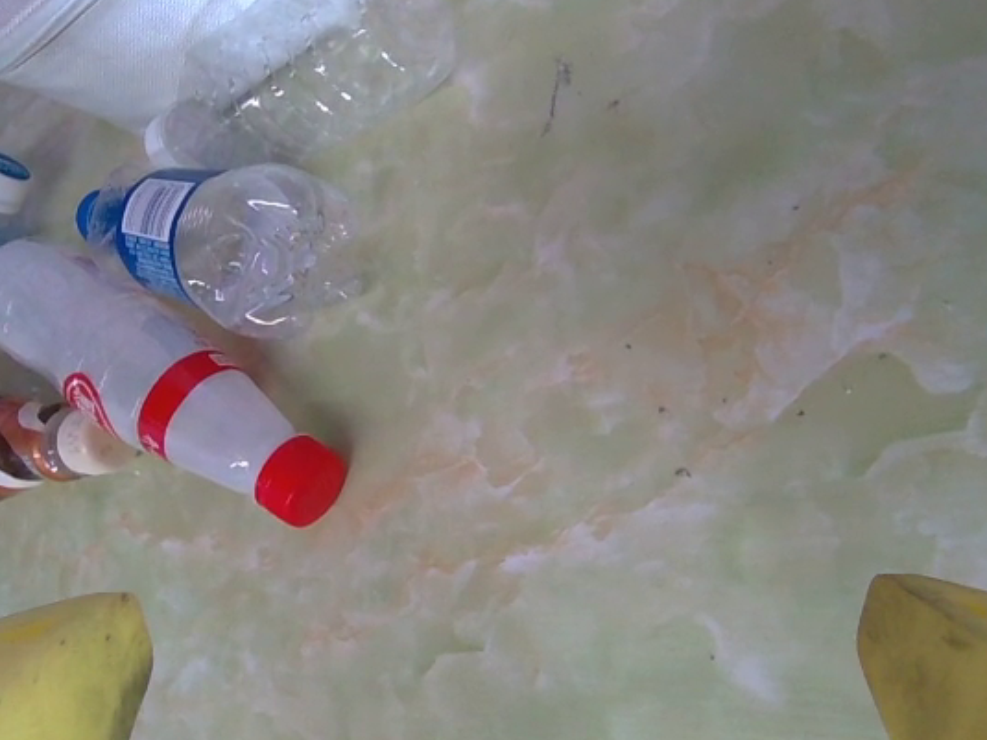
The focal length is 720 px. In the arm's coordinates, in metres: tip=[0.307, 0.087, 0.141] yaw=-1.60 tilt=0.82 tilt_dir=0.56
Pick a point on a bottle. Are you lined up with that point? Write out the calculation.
Bottle: at (124, 360)
Going straight down, the gripper lands at: (739, 550)
Offset right in the image ≈ -0.216 m
Offset up in the image ≈ 0.073 m
Image right, in the arm's axes = (cos(yaw), sin(yaw)) = (cos(-1.60), sin(-1.60)) = (-0.029, -1.000)
Image up, in the arm's axes = (-sin(yaw), cos(yaw)) = (1.000, -0.029)
Move = offset right × image right + offset up × image up = -0.216 × (-0.029, -1.000) + 0.073 × (1.000, -0.029) = (0.079, 0.214) m
Target = tip + move = (0.307, 0.087) + (0.079, 0.214) = (0.386, 0.301) m
Distance to move = √(0.079² + 0.214²) = 0.228 m
Lined up (within 0.02 m)? 0.228 ≥ 0.02, so no
